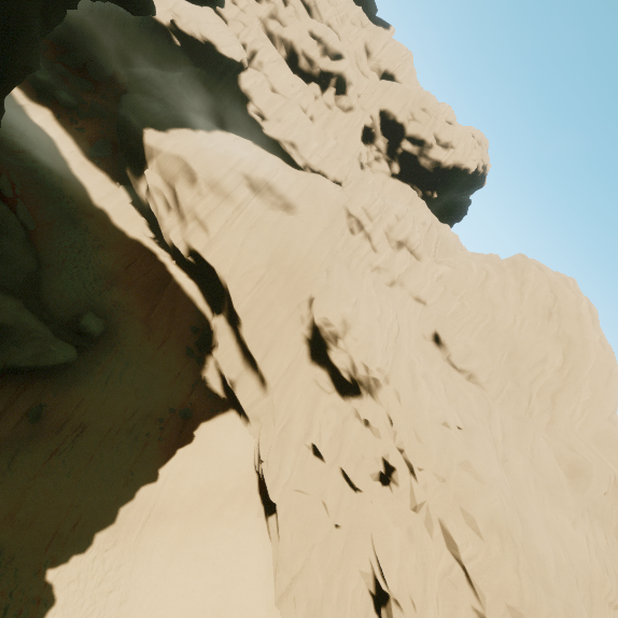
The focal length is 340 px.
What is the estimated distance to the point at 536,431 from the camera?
22.4 metres

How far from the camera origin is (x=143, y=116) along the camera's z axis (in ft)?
84.3

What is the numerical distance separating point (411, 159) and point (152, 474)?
38.4m

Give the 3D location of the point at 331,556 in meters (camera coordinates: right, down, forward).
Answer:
(1.08, 12.11, 16.58)

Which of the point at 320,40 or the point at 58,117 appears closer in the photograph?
the point at 58,117

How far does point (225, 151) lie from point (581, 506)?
32.1 meters

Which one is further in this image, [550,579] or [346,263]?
[346,263]

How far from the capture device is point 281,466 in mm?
18363

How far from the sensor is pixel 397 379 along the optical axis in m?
21.6

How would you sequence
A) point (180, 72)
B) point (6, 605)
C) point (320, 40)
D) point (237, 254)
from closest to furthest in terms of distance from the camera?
point (6, 605)
point (237, 254)
point (180, 72)
point (320, 40)

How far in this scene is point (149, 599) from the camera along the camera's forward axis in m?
14.6

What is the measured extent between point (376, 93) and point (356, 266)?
2149 centimetres

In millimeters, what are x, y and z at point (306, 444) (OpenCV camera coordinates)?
(-158, 7844, 19773)

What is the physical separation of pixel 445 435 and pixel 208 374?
49.2ft

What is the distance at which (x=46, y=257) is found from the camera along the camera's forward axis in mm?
18508

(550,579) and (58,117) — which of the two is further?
(58,117)

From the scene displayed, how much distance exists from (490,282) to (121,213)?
28473mm

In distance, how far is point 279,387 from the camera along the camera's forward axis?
2131cm

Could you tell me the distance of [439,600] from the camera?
1504cm

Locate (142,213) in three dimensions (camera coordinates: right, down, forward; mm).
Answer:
(-12845, -7334, 26631)

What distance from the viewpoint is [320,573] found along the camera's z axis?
1613 cm

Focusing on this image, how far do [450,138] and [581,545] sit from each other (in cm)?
3806

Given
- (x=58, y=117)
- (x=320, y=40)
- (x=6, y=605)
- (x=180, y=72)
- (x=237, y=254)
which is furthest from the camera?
(x=320, y=40)
